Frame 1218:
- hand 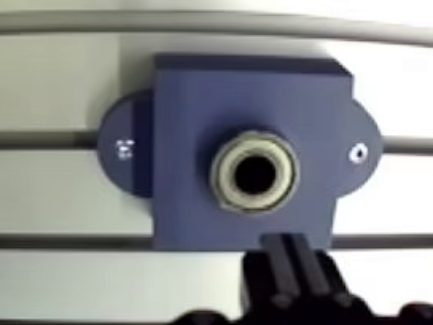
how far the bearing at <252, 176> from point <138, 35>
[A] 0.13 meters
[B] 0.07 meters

B

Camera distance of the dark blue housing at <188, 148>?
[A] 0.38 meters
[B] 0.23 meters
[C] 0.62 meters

B

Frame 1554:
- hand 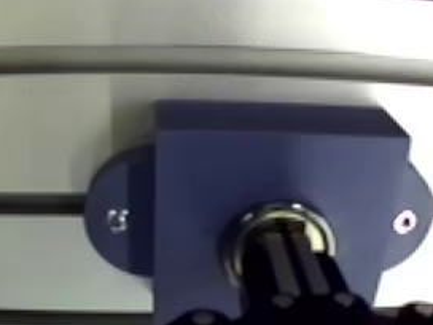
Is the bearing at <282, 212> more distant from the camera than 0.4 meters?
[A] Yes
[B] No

B

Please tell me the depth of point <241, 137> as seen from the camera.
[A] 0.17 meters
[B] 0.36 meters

A

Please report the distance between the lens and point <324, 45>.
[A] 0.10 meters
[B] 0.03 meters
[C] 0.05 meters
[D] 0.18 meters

D

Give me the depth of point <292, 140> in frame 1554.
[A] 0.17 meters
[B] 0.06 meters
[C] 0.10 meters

A

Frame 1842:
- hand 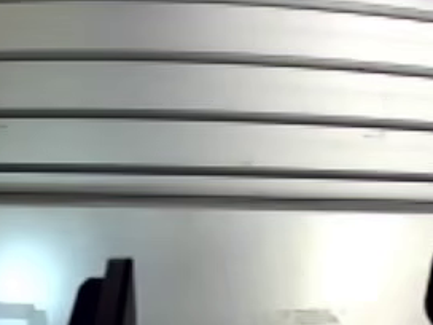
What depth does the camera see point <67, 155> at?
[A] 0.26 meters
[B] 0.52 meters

B

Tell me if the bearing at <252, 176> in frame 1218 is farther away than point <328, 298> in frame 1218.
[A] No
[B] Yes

B

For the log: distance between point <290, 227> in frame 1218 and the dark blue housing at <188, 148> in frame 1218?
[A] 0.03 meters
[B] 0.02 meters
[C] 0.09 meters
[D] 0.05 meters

D

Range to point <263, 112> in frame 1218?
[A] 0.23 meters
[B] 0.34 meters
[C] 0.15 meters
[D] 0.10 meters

A

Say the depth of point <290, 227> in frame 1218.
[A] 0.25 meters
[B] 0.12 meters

A

